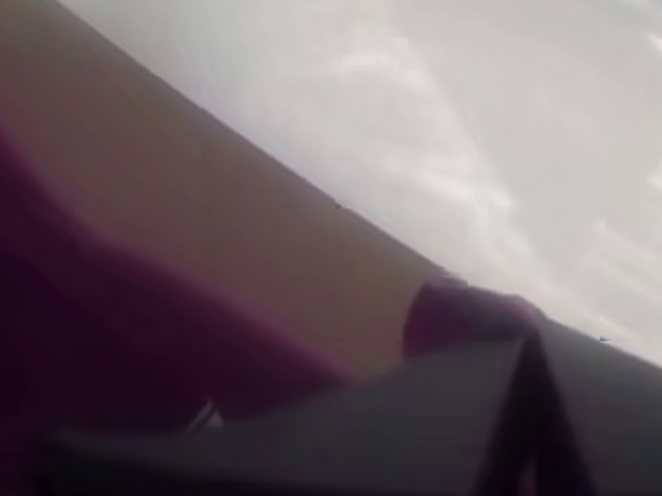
> Under 30 centimeters from the camera, the spot at pixel column 528, row 277?
(a) No
(b) Yes
a
> How far is it from the spot at pixel column 98, row 102 over to the spot at pixel column 528, row 277?
(a) 19.8 centimeters
(b) 83.3 centimeters
(c) 9.7 centimeters
(d) 40.6 centimeters
d
> Report the depth value at the spot at pixel column 416, row 110.
(a) 128.2 centimeters
(b) 63.9 centimeters
(c) 31.9 centimeters
(d) 15.9 centimeters
b
> Tell me the distance from the viewpoint to the spot at pixel column 98, row 102.
(a) 46.4 centimeters
(b) 24.4 centimeters
(c) 12.8 centimeters
a
